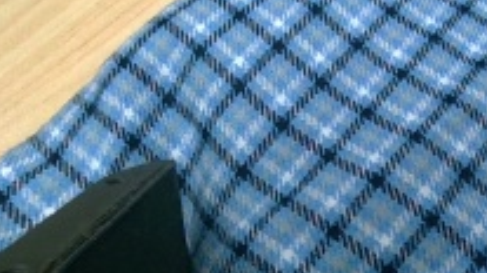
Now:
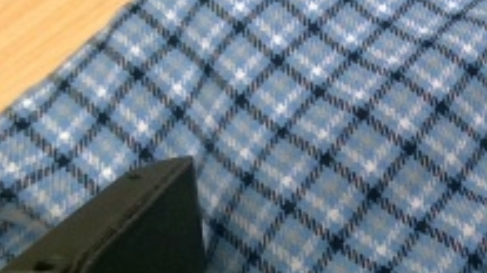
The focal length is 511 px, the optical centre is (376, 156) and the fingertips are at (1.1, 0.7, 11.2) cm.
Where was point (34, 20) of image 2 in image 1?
[13, 61]
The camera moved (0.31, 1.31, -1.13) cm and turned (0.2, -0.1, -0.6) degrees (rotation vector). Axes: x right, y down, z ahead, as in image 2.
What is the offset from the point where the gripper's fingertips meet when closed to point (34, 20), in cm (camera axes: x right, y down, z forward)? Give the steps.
In image 1: (13, 61)
Lens distortion: small
With the camera's turn undone = (13, 61) rotated by (-0.2, 0.1, 0.6) degrees = (16, 59)
Disparity in y = 59 - 20 = 39 px
Pixels from centre = 59 - 156 = -97 px
Depth = (focal length * move down - pixels from centre * move ahead) / disparity = (511 * 1.31 - (-97) * (-1.13)) / 39 = (669.41 - 109.61) / 39 = 559.8 / 39 = 14.4 cm
Right of the camera ≈ -9.8 cm
Down from the camera ≈ -3.9 cm
From the fingertips = (right, down, depth) - fingertips = (-9.8, -3.9, 14.4) - (1.1, 0.7, 11.2) = (-10.9, -4.6, 3.2) cm
Would the fingertips close on that exact spot? no
